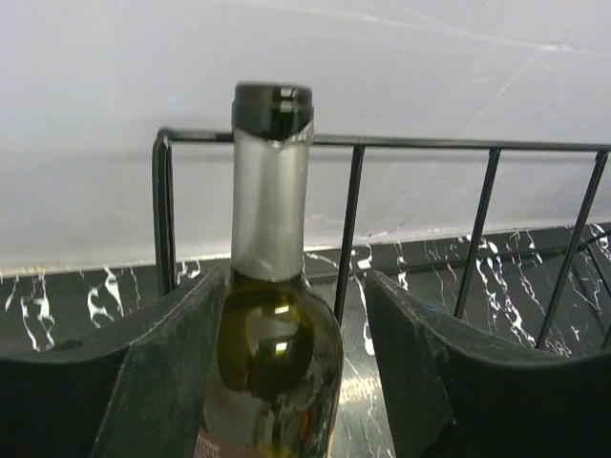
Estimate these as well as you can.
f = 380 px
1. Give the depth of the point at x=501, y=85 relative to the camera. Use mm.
224 millimetres.
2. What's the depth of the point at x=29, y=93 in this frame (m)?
0.162 metres.
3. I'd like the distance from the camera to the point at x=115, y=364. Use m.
0.060 metres.
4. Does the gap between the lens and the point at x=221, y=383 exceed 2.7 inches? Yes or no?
Yes.
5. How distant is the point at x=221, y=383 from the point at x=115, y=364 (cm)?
7.9 centimetres.
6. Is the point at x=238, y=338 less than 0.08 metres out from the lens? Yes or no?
No.
